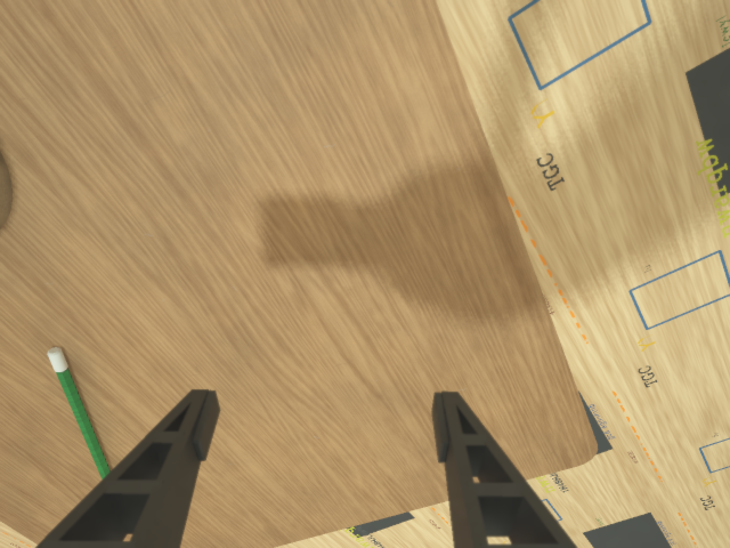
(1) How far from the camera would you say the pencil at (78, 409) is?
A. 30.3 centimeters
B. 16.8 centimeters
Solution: A
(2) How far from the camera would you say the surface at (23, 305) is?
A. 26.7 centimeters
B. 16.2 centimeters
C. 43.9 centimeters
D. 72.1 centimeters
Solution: A
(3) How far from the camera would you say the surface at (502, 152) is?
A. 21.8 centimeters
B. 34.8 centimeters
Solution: A
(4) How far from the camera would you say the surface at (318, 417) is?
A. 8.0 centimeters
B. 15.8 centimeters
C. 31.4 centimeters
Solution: C
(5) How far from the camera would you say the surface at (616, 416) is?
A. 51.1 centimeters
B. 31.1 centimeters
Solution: B
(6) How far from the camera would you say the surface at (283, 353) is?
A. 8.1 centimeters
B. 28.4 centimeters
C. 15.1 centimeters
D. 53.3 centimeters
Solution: B
